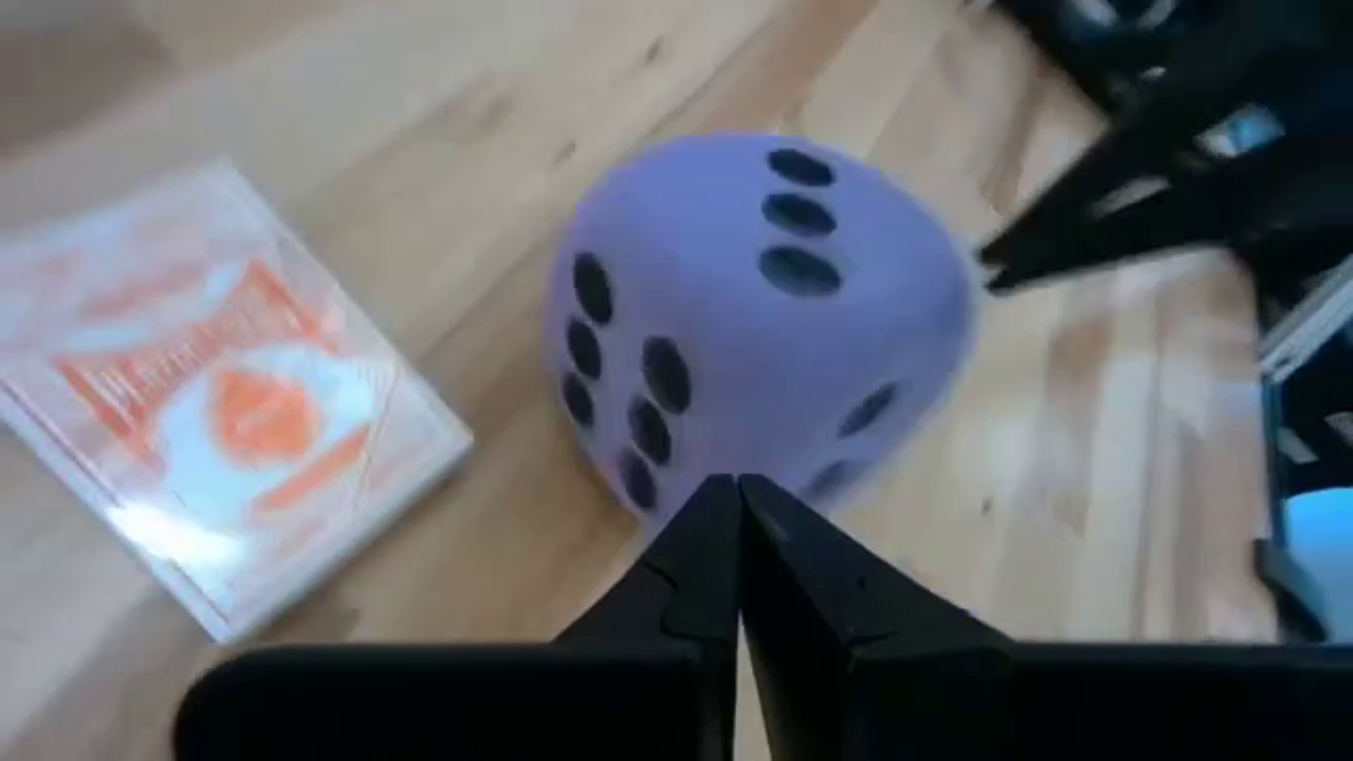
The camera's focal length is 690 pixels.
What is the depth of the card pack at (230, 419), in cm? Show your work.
True size ≈ 9.1 cm
Edges: (56, 223), (348, 552)
Apparent size = √((348 − 56)² + (552 − 223)²) = 440 px
Distance = focal length × true size ÷ apparent size = 690 × 9.1 ÷ 440 = 14.3 cm
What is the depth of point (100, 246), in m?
0.14
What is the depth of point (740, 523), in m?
0.09
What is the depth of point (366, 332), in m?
0.16
